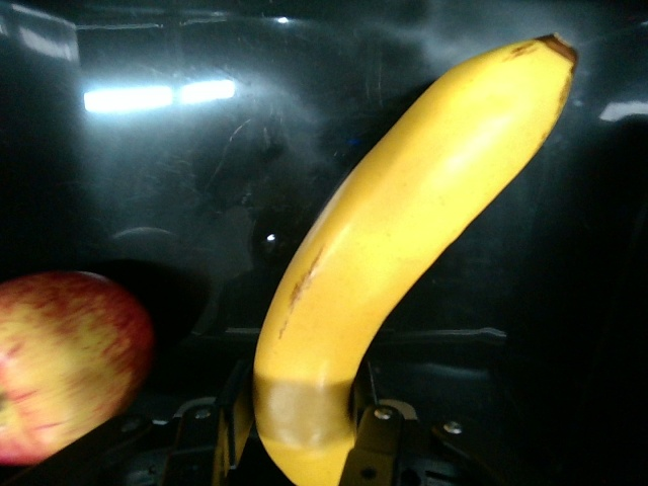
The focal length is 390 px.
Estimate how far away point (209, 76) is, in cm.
15.7
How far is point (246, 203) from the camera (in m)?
0.171
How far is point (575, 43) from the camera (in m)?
0.140
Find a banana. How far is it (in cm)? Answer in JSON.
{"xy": [405, 233], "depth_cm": 11.1}
